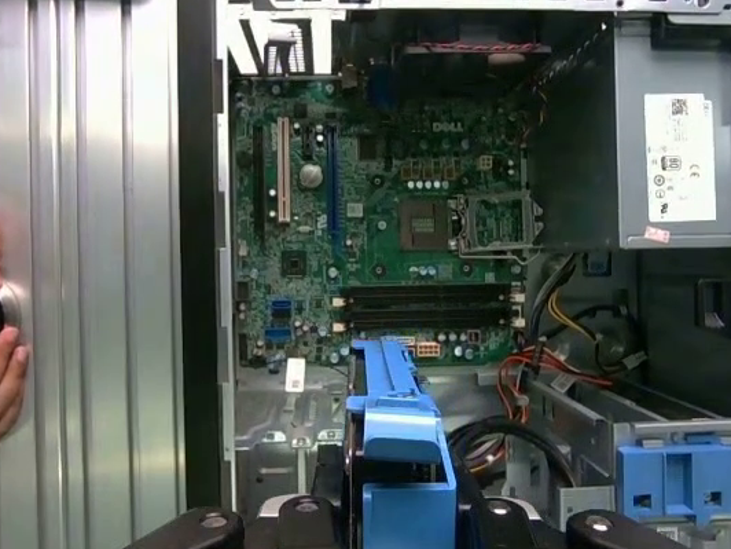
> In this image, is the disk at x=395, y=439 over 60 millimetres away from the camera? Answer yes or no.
yes
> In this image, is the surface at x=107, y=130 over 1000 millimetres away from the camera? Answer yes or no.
no
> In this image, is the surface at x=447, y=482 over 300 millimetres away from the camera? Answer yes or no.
no
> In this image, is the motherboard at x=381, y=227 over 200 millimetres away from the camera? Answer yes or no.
yes
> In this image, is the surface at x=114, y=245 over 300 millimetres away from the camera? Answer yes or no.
yes
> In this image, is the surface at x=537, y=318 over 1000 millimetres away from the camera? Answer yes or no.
no
